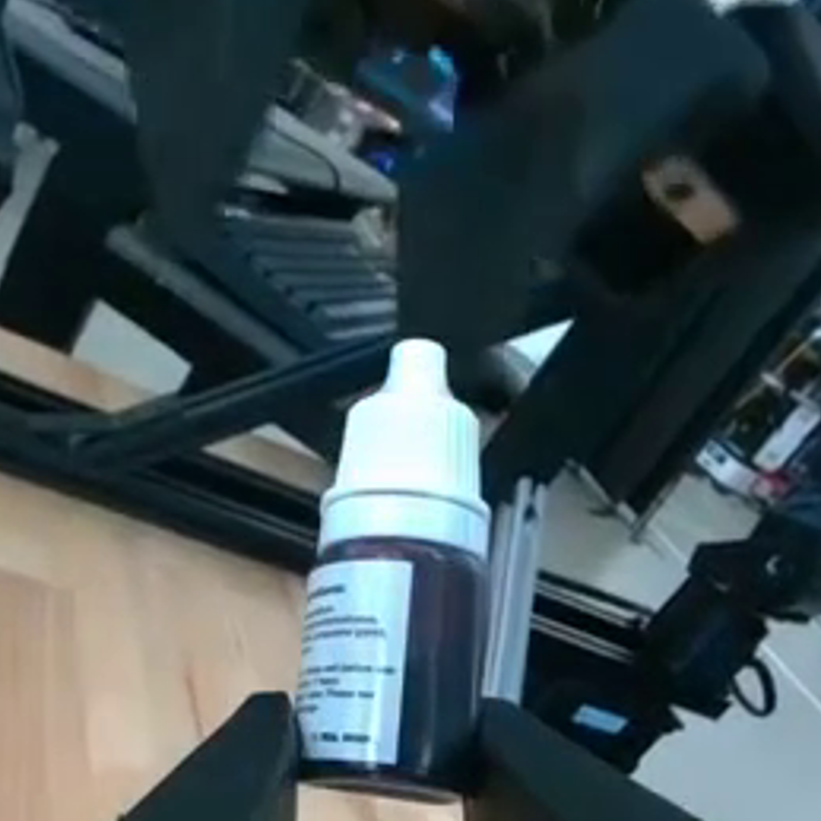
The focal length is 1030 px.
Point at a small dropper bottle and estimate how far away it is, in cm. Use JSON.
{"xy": [394, 619], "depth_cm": 9.8}
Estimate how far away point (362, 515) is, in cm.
10.2
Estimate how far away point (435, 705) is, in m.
0.096
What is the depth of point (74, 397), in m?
0.617
